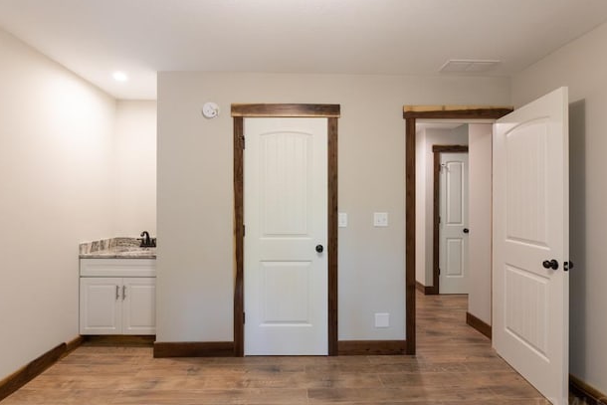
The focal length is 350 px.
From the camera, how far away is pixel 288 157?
2986mm

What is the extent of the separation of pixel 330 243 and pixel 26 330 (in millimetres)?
2374

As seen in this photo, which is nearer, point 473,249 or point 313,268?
point 313,268

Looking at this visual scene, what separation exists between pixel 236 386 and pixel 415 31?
2.72m

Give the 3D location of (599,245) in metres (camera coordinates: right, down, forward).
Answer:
(1.91, 0.28, 2.27)

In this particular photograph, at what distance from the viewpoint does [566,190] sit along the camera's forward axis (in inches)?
85.9

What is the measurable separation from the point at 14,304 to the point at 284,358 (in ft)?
6.63

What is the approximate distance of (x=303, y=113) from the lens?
2.96 meters

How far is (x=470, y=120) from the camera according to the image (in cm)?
307

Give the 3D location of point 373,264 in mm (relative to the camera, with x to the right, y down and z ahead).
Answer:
(605, 533, 3016)

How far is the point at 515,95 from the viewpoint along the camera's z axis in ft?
9.99

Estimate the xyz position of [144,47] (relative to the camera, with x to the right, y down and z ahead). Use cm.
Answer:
(-115, -112, 250)

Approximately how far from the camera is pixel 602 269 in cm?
225

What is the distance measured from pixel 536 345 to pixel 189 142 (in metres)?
3.02

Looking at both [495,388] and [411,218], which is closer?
[495,388]

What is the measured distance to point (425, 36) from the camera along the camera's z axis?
2351 millimetres

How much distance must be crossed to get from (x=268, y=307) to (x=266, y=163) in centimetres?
124

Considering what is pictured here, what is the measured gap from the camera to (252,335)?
298cm

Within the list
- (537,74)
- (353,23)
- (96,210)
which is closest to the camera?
(353,23)

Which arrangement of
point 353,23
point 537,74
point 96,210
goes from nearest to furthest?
point 353,23 → point 537,74 → point 96,210

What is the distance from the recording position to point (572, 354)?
2470 mm

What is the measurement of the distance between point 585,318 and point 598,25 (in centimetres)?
191

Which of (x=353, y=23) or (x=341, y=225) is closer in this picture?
(x=353, y=23)
